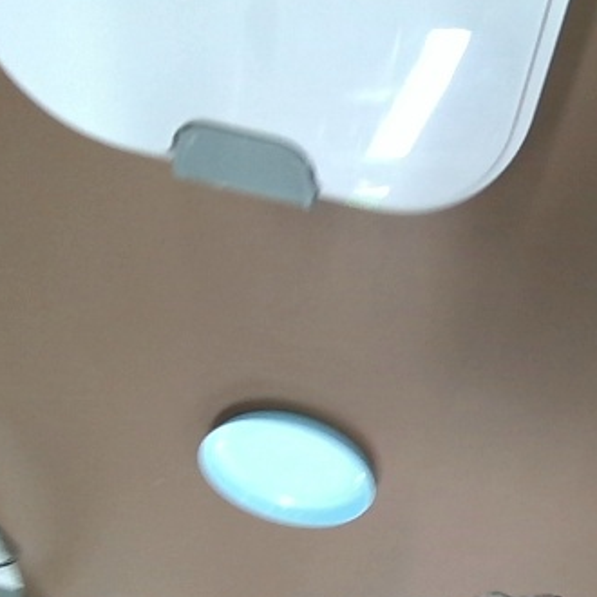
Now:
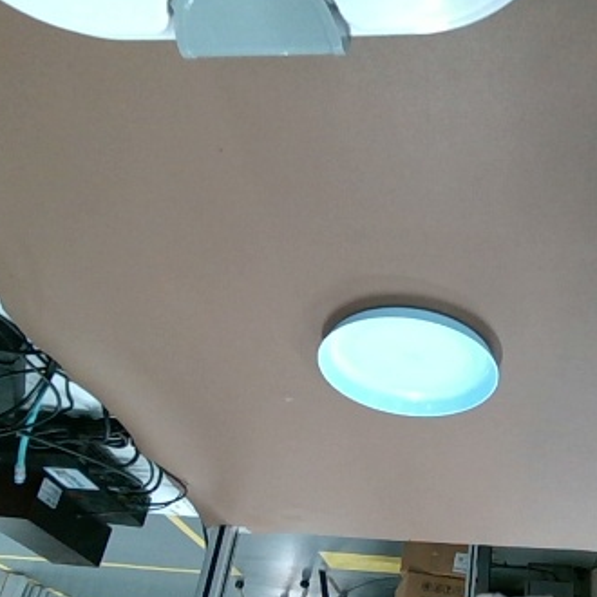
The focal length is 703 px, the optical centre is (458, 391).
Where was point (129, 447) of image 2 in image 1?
out of view
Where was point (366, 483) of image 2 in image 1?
[215, 582]
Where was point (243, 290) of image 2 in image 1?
[146, 367]
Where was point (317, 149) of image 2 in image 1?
[255, 261]
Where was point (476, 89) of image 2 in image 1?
[407, 247]
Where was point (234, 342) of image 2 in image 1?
[120, 415]
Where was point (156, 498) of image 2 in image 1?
out of view
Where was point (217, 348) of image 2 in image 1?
[102, 416]
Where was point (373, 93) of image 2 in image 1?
[318, 228]
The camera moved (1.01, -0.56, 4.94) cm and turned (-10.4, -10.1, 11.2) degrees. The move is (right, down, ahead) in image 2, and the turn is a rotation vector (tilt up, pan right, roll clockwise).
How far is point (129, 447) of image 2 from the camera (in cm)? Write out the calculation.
In image 1: out of view, so can't triangulate
Depth by eye ≈ 99.2 cm
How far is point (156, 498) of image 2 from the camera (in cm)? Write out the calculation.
In image 1: out of view, so can't triangulate
Depth by eye ≈ 116.0 cm
